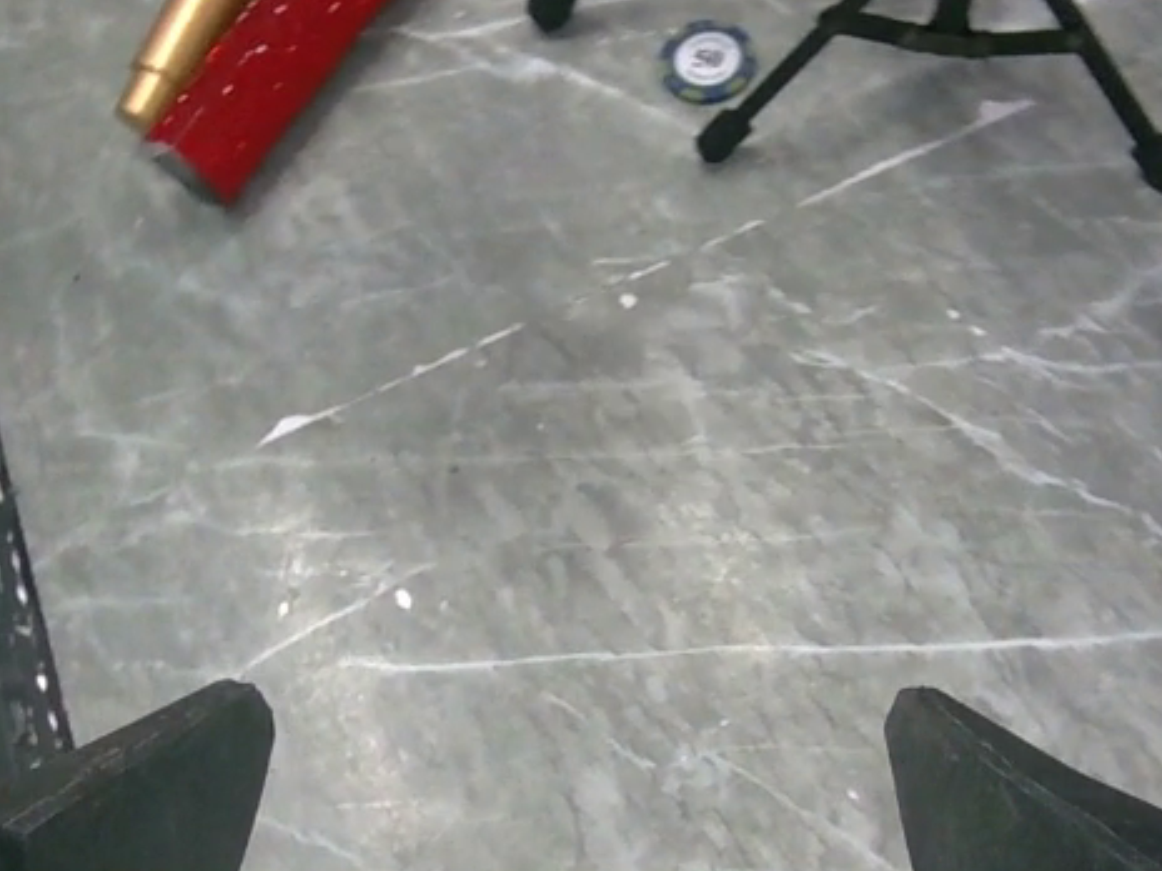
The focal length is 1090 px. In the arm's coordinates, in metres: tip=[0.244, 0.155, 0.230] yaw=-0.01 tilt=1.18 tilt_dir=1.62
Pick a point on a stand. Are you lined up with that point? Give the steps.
Stand: at (947, 38)
Going straight down, the gripper lands at: (689, 837)
Error right in the picture ≈ 0.105 m
Error up in the picture ≈ 0.291 m
Picture right, in the arm's axes = (cos(yaw), sin(yaw)) = (cos(-0.01), sin(-0.01)) = (1.000, -0.010)
Picture up, in the arm's axes = (-sin(yaw), cos(yaw)) = (0.010, 1.000)
Move = error right · picture right + error up · picture up = 0.105 · (1.000, -0.010) + 0.291 · (0.010, 1.000) = (0.108, 0.290) m
New position = tip + move = (0.244, 0.155) + (0.108, 0.290) = (0.352, 0.445) m
Distance to move = √(0.108² + 0.290²) = 0.309 m
Lined up (within 0.02 m)? 0.309 ≥ 0.02, so no
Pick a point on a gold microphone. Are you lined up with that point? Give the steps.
Gold microphone: at (174, 43)
Going straight down, the gripper lands at: (689, 837)
Error right in the picture ≈ -0.209 m
Error up in the picture ≈ 0.325 m
Picture right, in the arm's axes = (cos(yaw), sin(yaw)) = (cos(-0.01), sin(-0.01)) = (1.000, -0.010)
Picture up, in the arm's axes = (-sin(yaw), cos(yaw)) = (0.010, 1.000)
Move = error right · picture right + error up · picture up = -0.209 · (1.000, -0.010) + 0.325 · (0.010, 1.000) = (-0.206, 0.327) m
New position = tip + move = (0.244, 0.155) + (-0.206, 0.327) = (0.038, 0.482) m
Distance to move = √((-0.206)² + 0.327²) = 0.386 m
Lined up (within 0.02 m)? 0.386 ≥ 0.02, so no
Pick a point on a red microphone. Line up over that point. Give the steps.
Red microphone: at (276, 56)
Going straight down, the gripper lands at: (689, 837)
Error right in the picture ≈ -0.161 m
Error up in the picture ≈ 0.310 m
Picture right, in the arm's axes = (cos(yaw), sin(yaw)) = (cos(-0.01), sin(-0.01)) = (1.000, -0.010)
Picture up, in the arm's axes = (-sin(yaw), cos(yaw)) = (0.010, 1.000)
Move = error right · picture right + error up · picture up = -0.161 · (1.000, -0.010) + 0.310 · (0.010, 1.000) = (-0.158, 0.312) m
New position = tip + move = (0.244, 0.155) + (-0.158, 0.312) = (0.086, 0.467) m
Distance to move = √((-0.158)² + 0.312²) = 0.350 m
Lined up to begin with (within 0.02 m)? 0.350 ≥ 0.02, so no
